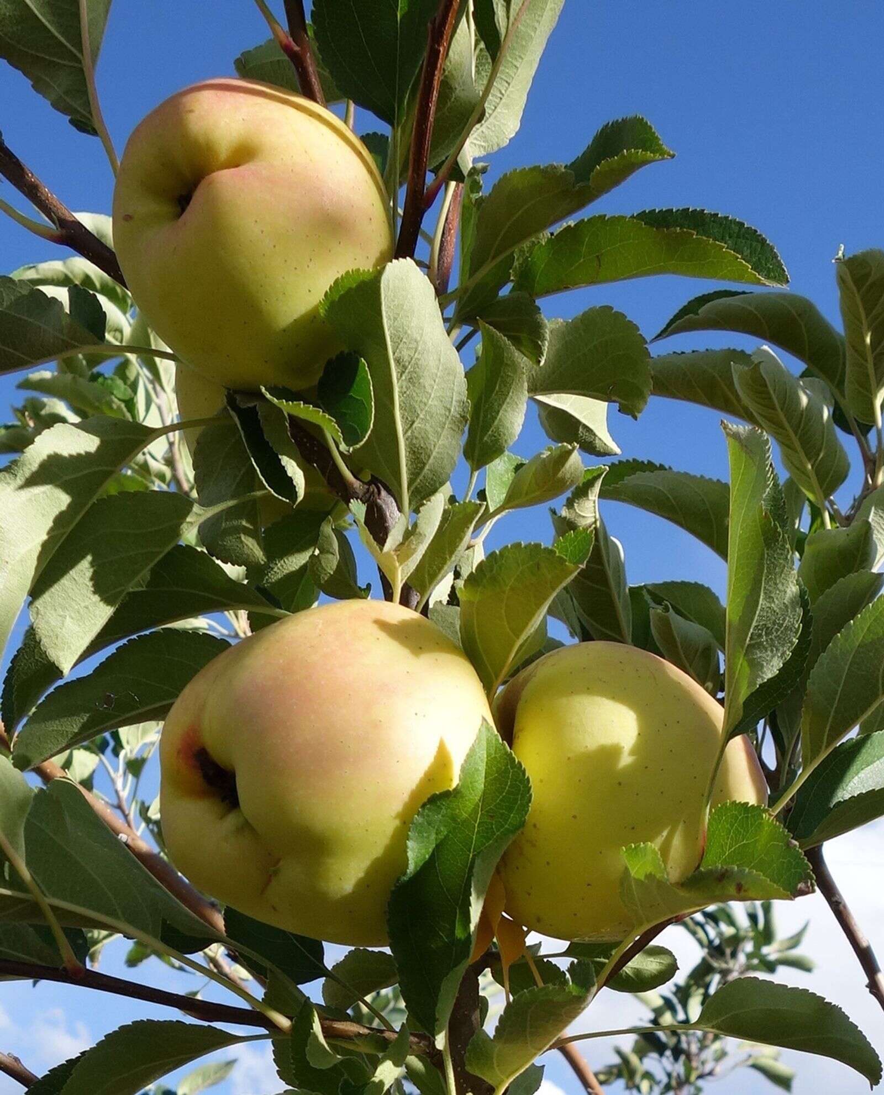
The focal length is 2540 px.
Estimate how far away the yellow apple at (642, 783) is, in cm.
61.0
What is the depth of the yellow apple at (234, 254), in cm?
64.9
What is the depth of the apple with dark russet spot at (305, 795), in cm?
59.9
